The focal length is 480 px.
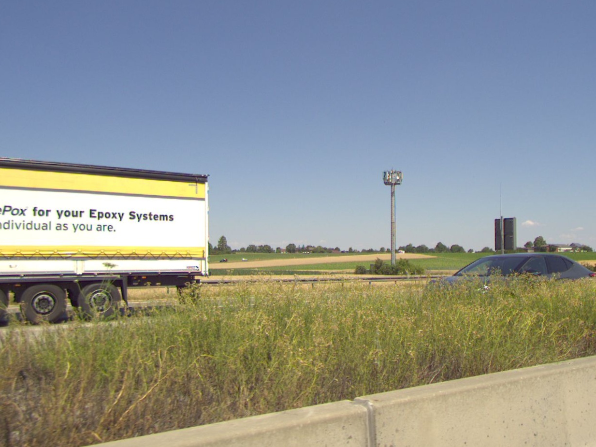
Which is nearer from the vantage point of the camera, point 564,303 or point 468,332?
point 468,332

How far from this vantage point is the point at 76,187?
1245 centimetres

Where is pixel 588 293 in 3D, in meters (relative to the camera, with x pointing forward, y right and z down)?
(4.61, 2.85, 0.66)

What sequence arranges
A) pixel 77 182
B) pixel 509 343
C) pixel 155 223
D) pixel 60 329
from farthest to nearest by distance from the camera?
pixel 155 223
pixel 77 182
pixel 60 329
pixel 509 343

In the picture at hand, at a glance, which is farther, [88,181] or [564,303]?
[88,181]

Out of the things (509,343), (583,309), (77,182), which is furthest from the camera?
(77,182)

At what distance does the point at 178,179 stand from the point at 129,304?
10528 mm

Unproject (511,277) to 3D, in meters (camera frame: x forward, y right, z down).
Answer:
(5.34, 2.41, 0.59)

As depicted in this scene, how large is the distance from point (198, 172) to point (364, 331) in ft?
37.5

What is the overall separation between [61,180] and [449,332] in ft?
37.6

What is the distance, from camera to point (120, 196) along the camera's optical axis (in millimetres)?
12995

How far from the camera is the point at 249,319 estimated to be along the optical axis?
3.29 meters

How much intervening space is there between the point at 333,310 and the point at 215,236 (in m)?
10.8

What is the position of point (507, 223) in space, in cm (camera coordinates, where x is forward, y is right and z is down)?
(3785, 1669, 2)

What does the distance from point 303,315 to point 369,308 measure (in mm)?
828

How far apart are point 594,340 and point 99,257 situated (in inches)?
166

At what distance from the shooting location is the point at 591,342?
12.3 ft

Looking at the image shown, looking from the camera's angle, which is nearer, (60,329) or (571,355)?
(571,355)

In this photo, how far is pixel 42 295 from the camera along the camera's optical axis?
39.5ft

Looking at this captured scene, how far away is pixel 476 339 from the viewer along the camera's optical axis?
10.4 ft

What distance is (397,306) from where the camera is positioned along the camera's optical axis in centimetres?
416

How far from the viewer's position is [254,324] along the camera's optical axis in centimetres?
311

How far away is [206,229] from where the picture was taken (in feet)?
46.4
